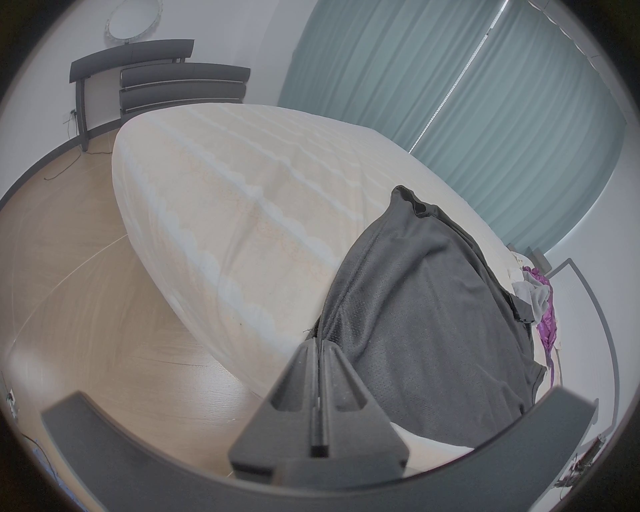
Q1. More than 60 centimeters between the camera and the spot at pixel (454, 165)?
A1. Yes.

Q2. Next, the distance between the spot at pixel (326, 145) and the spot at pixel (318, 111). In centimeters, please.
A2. About 176.7 centimeters.

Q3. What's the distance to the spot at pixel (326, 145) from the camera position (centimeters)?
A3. About 33.0 centimeters.

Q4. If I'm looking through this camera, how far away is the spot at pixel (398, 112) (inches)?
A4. About 45.7 inches.

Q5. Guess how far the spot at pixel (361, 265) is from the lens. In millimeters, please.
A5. About 140 millimeters.

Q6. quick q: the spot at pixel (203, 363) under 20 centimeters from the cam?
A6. No.

